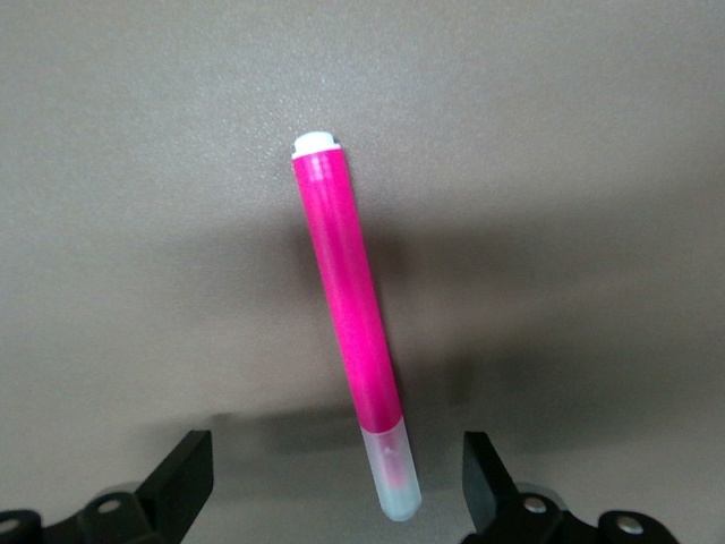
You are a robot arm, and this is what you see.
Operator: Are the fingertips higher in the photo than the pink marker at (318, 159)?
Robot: no
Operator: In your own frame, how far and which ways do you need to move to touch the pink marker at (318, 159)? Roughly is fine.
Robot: left 0.00 meters, up 0.10 meters, back 0.03 meters
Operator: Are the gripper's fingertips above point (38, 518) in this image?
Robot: yes
